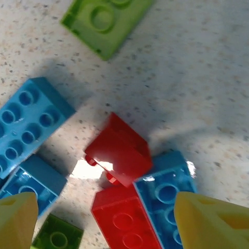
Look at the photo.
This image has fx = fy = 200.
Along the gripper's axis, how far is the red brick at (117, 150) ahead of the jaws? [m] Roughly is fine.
Something like 0.02 m.
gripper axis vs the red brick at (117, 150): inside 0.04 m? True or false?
True.
